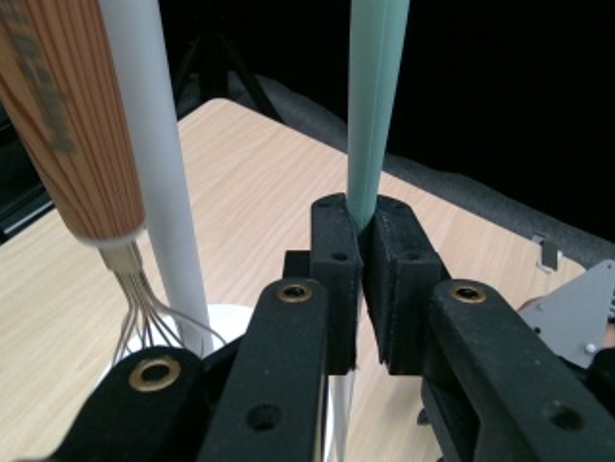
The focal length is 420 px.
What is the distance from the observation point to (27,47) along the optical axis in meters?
0.076

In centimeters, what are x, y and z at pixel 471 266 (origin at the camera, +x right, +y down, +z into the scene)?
(20.4, 4.4, 50.5)

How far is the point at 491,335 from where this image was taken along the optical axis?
2.45 inches

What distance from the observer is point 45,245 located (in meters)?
0.467

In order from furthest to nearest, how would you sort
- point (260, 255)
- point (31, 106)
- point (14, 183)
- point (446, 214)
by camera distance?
1. point (14, 183)
2. point (446, 214)
3. point (260, 255)
4. point (31, 106)

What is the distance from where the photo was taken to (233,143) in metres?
0.605

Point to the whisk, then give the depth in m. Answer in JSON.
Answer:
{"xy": [58, 116], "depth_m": 0.086}

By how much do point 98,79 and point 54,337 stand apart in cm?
39.5

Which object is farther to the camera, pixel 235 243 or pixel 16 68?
pixel 235 243

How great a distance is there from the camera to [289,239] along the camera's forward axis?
0.504 meters

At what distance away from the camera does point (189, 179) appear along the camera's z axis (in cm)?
55.1

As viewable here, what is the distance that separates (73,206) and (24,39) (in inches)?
1.61

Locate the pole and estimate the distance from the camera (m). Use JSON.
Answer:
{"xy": [158, 164], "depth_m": 0.142}

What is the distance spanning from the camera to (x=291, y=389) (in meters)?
0.054

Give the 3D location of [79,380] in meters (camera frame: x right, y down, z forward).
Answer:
(-0.202, 0.133, 0.382)

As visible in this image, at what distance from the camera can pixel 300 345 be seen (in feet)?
0.204

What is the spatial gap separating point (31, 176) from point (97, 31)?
154.4 centimetres

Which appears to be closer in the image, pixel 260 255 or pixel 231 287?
pixel 231 287

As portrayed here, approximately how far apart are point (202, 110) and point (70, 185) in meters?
0.581
